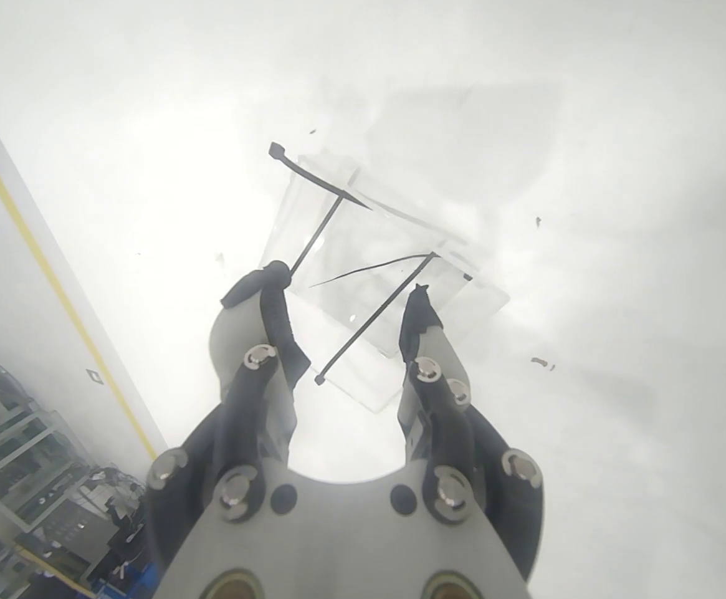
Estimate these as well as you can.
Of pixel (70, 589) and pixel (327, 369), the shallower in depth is pixel (327, 369).
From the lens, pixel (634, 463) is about 6.5 in away.
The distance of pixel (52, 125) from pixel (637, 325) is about 14.4 in.
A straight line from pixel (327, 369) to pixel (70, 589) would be 198.8 in long.
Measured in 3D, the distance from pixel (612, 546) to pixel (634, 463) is 3.3 in.
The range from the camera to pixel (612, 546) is 7.8 in.
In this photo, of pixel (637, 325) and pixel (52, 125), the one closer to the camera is pixel (637, 325).
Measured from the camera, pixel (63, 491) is 110.4 in away.
